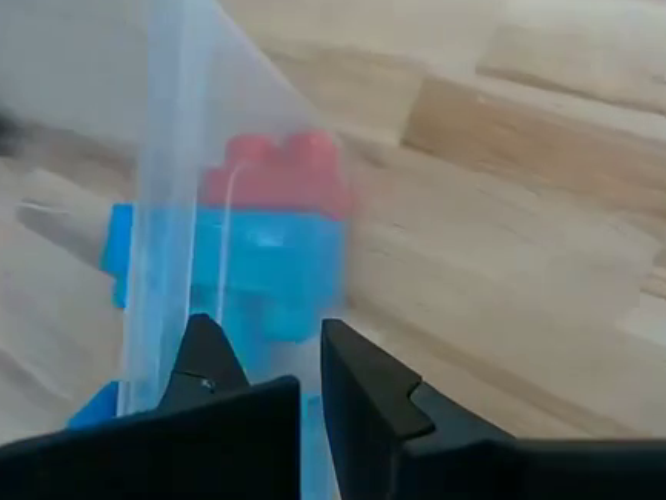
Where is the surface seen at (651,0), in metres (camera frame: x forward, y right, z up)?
(0.226, 0.134, 0.106)

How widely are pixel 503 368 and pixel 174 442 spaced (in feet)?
0.67

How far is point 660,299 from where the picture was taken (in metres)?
0.21

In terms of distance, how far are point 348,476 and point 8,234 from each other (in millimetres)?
361

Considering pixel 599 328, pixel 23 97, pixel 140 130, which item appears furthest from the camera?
pixel 23 97

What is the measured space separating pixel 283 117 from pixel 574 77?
0.459 ft

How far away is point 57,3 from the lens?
357mm

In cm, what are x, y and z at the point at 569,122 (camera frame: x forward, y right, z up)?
(23.1, 10.3, 5.6)

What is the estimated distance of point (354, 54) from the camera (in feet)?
0.88

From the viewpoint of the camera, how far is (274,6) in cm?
29.0

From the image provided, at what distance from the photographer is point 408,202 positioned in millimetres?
250

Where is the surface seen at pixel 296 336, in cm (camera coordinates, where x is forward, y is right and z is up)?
(22.6, -1.8, -3.9)

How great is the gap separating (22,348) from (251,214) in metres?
0.22

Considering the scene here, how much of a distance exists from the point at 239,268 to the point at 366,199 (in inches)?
2.95

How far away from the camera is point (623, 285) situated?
0.709ft

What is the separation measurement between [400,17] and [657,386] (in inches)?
8.04

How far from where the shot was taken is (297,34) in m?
0.28

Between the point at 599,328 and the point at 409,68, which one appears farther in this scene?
the point at 409,68

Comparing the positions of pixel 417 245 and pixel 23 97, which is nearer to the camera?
pixel 417 245

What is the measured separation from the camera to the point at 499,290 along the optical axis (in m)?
0.23

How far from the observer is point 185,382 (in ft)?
0.22

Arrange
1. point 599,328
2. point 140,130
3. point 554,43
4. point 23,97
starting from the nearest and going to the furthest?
point 599,328 → point 554,43 → point 140,130 → point 23,97

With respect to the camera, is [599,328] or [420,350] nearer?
[599,328]
